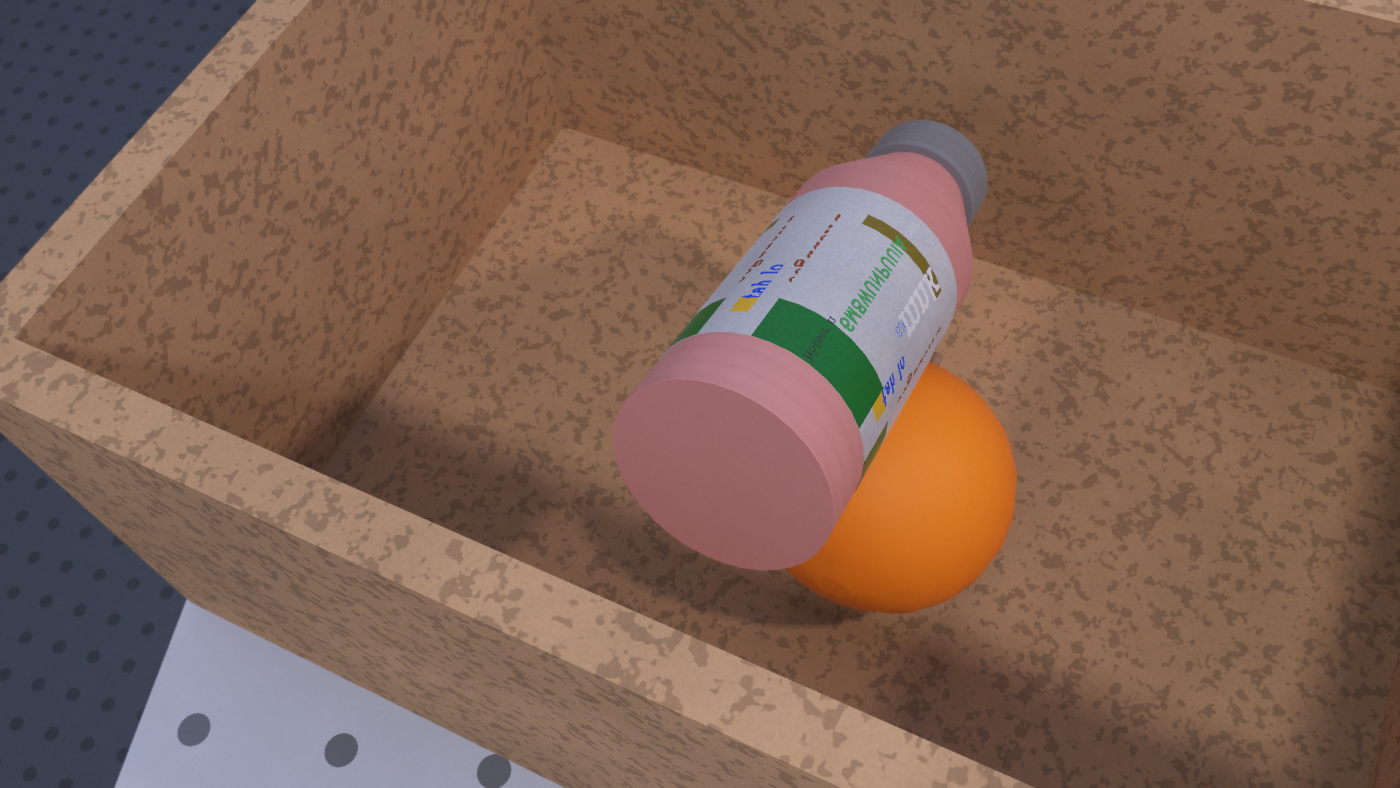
For the spot at (1358, 599) versus the bottle at (806, 354), the deeper object is the spot at (1358, 599).
The spot at (168, 226) appears at a camera distance of 27 cm.
Checking the spot at (553, 364) against the spot at (1375, 146), the one with less depth is the spot at (1375, 146).
distance from the spot at (553, 364) to the bottle at (806, 354) is roughly 16 cm
The range offset of the spot at (154, 574) beyond the spot at (153, 278) is 110 cm.
The spot at (541, 217) appears at a camera distance of 40 cm.
